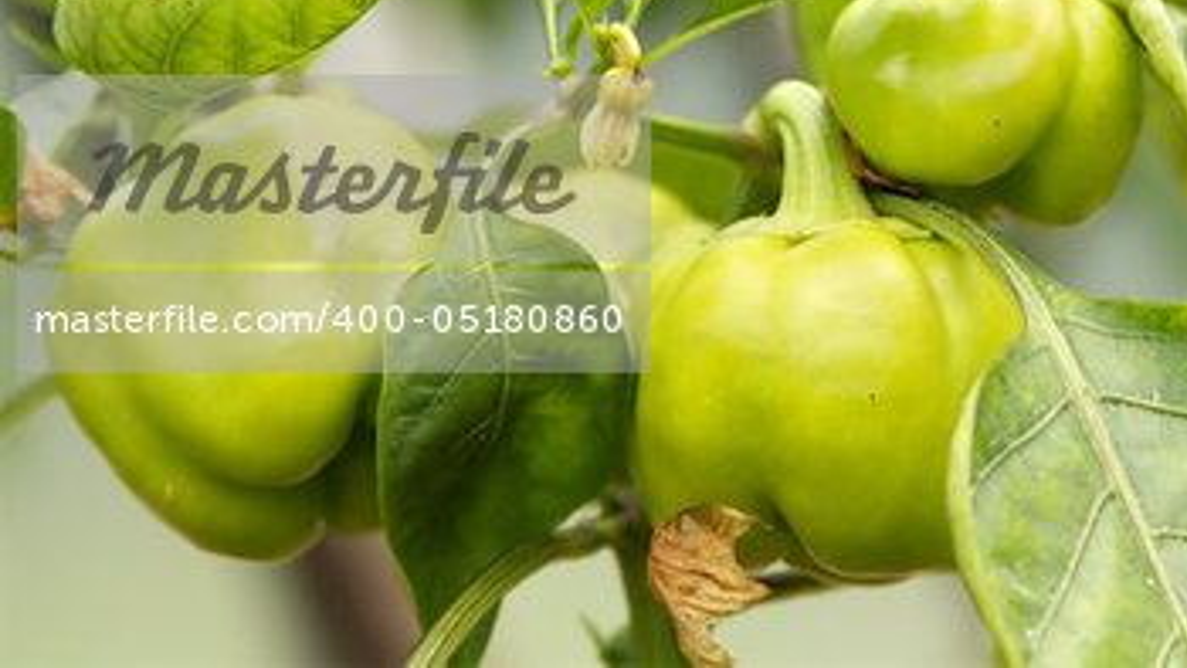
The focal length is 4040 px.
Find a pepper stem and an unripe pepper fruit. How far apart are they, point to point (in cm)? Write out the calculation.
Pepper stem: at (808, 161), depth ≈ 79.8 cm
Unripe pepper fruit: at (819, 364), depth ≈ 75.3 cm
Gap in the image plane ≈ 3.8 cm
Depth gap = 79.8 - 75.3 = 4.5 cm
Total distance = √(gap in the image plane² + depth gap²) = √(3.8² + 4.5²) = 5.9 cm
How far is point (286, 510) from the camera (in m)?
0.836
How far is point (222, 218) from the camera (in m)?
0.810
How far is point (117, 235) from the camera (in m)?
0.815
